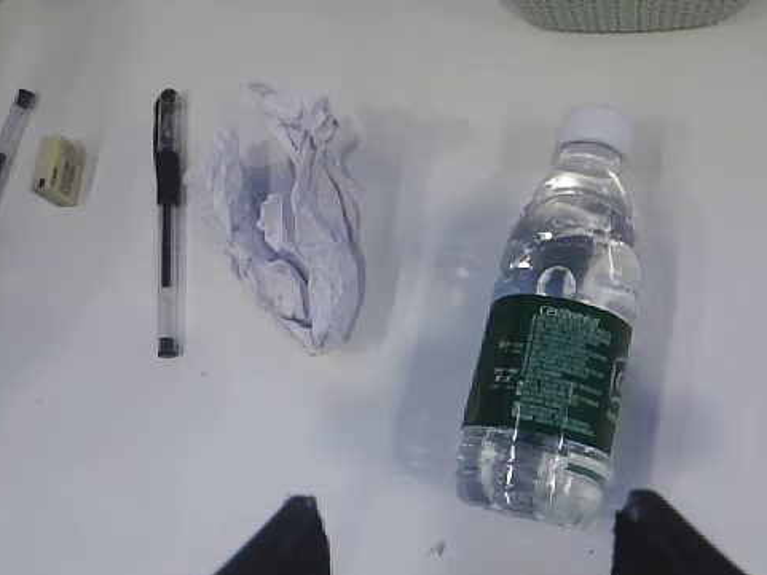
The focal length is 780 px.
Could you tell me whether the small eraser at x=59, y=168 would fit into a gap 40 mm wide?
Yes.
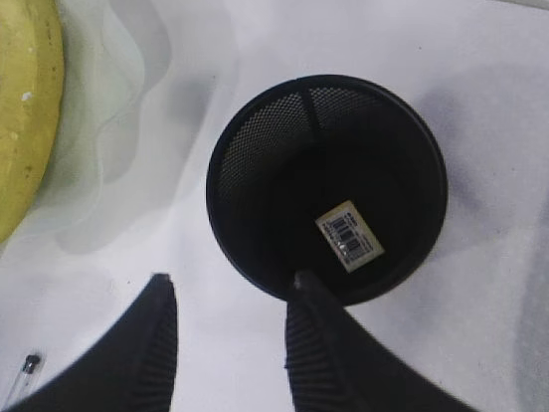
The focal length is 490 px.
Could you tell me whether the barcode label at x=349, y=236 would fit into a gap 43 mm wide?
Yes.
